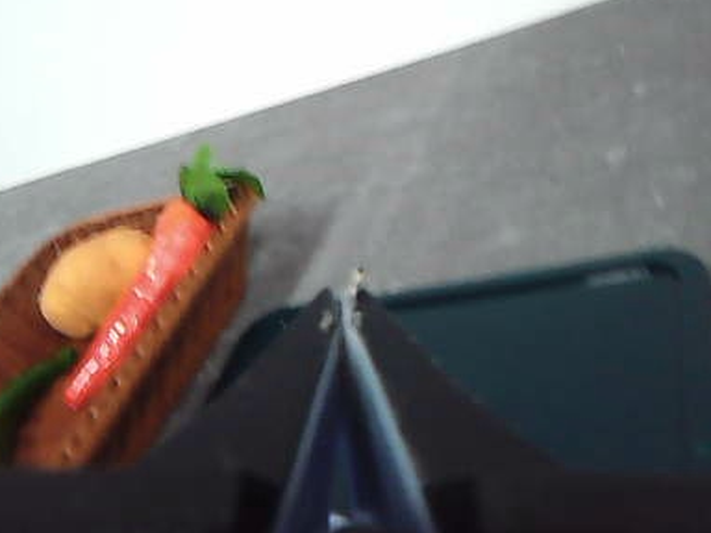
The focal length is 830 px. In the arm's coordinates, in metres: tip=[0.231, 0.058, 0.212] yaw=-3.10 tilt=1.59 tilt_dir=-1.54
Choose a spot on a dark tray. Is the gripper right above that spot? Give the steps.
Dark tray: at (569, 354)
Spot straight below the gripper: below the picture
Offset right in the picture ≈ 0.043 m
Offset up in the picture ≈ 0.223 m
Picture right, in the arm's axes = (cos(yaw), sin(yaw)) = (cos(-3.10), sin(-3.10)) = (-0.999, -0.042)
Picture up, in the arm's axes = (-sin(yaw), cos(yaw)) = (0.042, -0.999)
Move = offset right · picture right + offset up · picture up = 0.043 · (-0.999, -0.042) + 0.223 · (0.042, -0.999) = (-0.034, -0.225) m
Target = tip + move = (0.231, 0.058) + (-0.034, -0.225) = (0.197, -0.167) m
Distance to move = √((-0.034)² + (-0.225)²) = 0.228 m
Lined up (within 0.02 m)? 0.228 ≥ 0.02, so no
